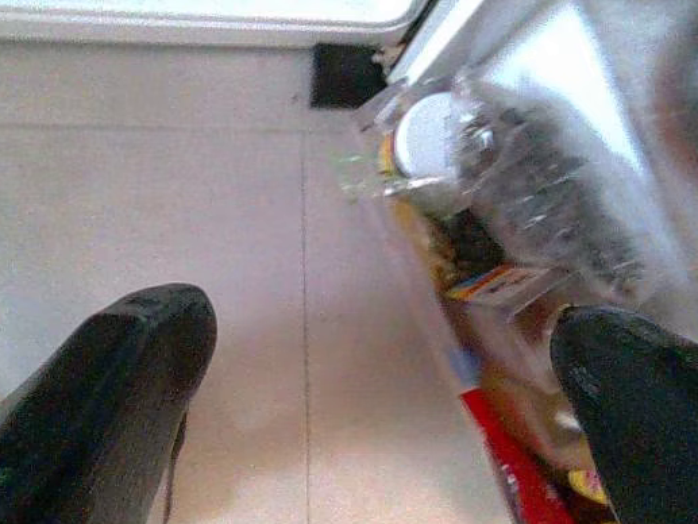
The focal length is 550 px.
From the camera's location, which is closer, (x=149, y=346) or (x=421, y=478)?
(x=149, y=346)

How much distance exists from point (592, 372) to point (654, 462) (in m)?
0.02

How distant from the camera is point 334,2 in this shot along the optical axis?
0.56 meters

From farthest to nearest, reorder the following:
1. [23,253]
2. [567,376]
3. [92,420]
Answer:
[23,253] > [567,376] > [92,420]

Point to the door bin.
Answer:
[504, 218]

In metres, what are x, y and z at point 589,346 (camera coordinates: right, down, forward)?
(0.040, 0.014, 0.092)

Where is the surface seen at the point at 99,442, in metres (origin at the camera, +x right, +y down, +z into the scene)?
(-0.028, 0.020, 0.061)

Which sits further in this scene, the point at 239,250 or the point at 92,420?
the point at 239,250

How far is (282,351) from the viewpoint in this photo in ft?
2.11

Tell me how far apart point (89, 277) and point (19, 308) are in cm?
8.3

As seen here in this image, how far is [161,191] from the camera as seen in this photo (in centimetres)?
62.5

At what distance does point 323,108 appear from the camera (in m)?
0.62

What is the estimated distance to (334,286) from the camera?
2.128ft

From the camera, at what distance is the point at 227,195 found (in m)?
0.63

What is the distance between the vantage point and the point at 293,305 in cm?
64.5

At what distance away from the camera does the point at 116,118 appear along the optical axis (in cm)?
61.9

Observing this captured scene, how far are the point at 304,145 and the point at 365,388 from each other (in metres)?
0.30

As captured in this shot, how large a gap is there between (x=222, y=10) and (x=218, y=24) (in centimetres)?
2.8
